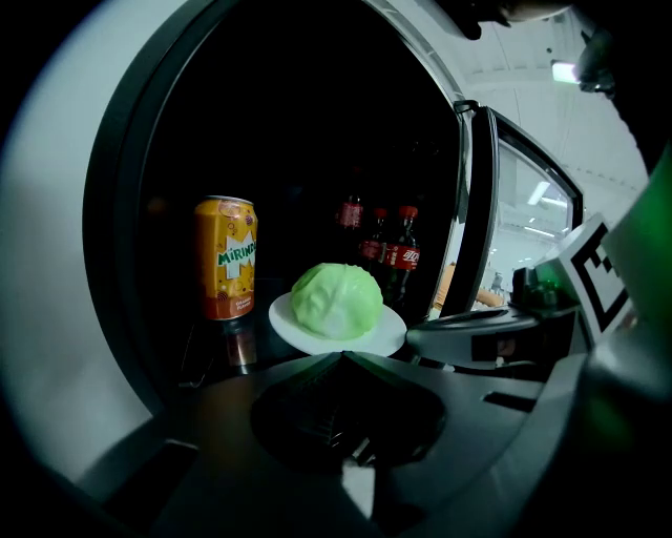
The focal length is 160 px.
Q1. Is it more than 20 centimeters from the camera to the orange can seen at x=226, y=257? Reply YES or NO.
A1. NO

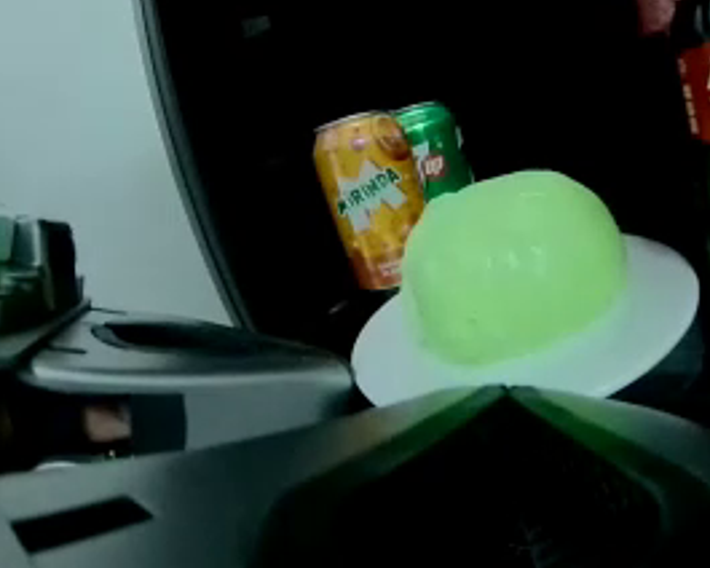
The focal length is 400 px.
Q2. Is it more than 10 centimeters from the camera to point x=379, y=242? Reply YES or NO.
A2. YES

